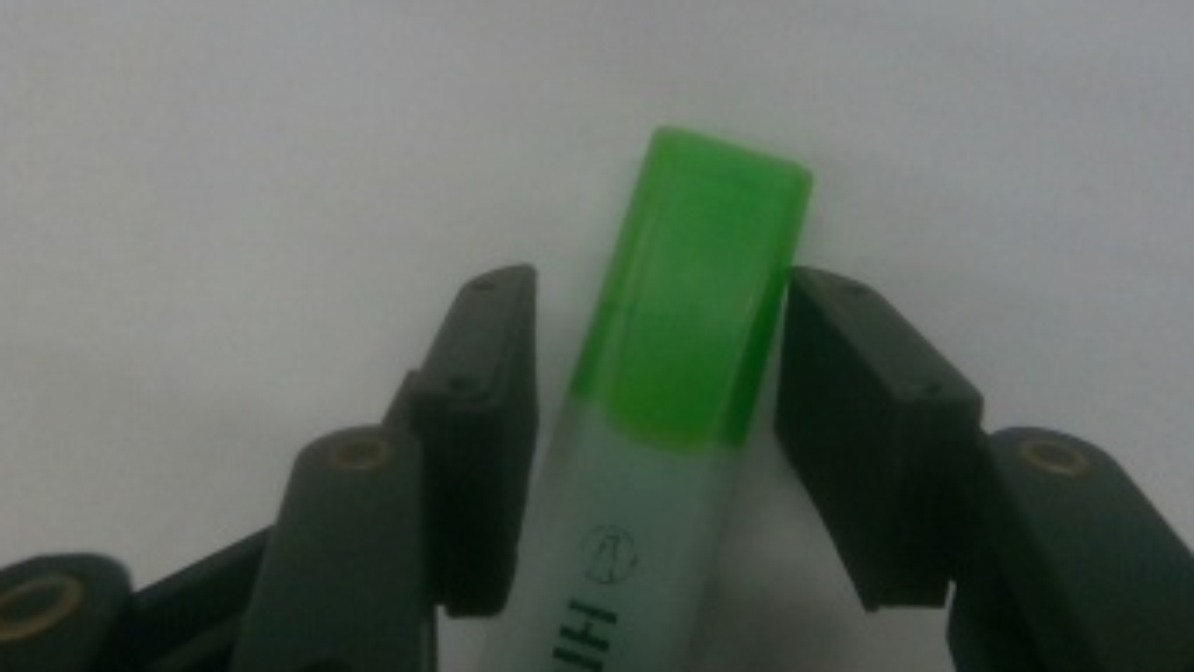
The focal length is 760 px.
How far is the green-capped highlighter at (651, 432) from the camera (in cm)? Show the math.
True size ≈ 2.3 cm
Endpoints: (567, 406), (738, 459)
Apparent size = √((738 − 567)² + (459 − 406)²) = 179 px
Depth = focal length × true size / apparent size = 760 × 2.3 / 179 = 9.8 cm
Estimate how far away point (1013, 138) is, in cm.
11.7
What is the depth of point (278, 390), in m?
0.111
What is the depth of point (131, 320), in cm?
11.3
